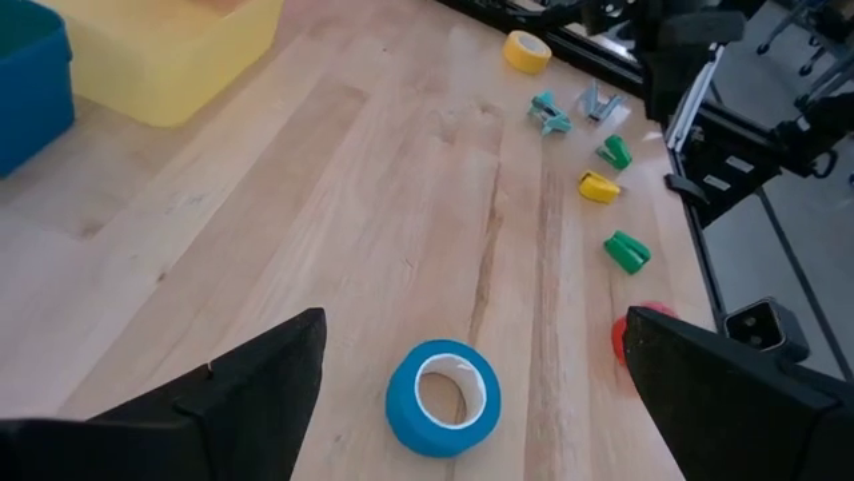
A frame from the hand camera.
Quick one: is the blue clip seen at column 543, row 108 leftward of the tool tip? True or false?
false

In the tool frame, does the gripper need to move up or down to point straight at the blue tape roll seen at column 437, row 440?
down

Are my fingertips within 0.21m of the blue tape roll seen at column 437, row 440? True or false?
true

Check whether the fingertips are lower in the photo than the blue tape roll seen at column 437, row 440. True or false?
false

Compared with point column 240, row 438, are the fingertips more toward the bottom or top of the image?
top

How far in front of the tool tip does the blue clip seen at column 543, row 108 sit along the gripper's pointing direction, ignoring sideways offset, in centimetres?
42.0cm

